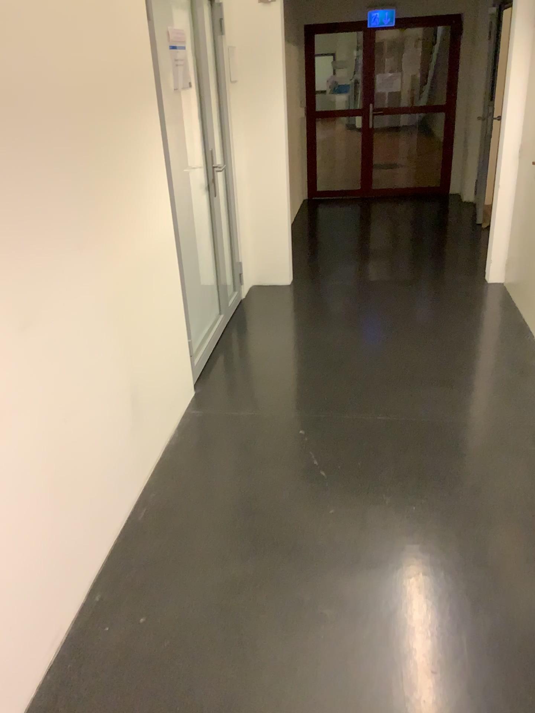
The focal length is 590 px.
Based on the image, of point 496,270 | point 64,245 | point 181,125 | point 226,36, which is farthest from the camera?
point 496,270

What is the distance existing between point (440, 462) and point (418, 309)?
1.78m

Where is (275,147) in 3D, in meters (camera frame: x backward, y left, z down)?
(-4.35, -0.07, -1.48)

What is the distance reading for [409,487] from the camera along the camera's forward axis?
239 centimetres

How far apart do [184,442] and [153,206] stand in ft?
3.54

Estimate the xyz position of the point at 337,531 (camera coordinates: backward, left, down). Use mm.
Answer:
(-2182, -261, 674)

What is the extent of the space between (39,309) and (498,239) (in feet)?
11.7

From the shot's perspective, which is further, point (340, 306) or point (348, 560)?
point (340, 306)

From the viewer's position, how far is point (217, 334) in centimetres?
388

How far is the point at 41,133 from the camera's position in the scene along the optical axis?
1.66m

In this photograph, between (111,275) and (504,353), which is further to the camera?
(504,353)

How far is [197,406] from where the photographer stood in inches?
120

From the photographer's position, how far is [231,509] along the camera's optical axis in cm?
232

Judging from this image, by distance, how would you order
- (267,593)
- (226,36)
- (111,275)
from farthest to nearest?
(226,36)
(111,275)
(267,593)

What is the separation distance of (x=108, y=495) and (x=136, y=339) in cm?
63

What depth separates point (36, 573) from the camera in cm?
168

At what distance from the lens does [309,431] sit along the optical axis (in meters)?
2.80

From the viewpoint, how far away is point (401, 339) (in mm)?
3686

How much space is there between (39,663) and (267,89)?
3.73m

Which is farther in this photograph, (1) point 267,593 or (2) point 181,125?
(2) point 181,125

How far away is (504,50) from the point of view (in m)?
4.00

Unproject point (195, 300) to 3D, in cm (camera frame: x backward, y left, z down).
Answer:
(-344, 41, -28)

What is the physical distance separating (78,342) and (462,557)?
58.2 inches
